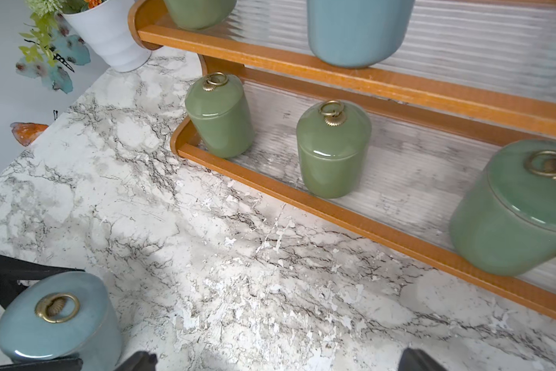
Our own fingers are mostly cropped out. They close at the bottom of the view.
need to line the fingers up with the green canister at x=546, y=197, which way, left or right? right
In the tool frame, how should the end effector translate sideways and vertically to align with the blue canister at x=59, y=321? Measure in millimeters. left: 186, down: 83
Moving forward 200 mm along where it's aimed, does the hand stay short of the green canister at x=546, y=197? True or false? False
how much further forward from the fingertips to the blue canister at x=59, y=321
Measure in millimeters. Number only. 97
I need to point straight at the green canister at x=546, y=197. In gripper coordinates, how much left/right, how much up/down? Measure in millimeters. right: 183, up: 21
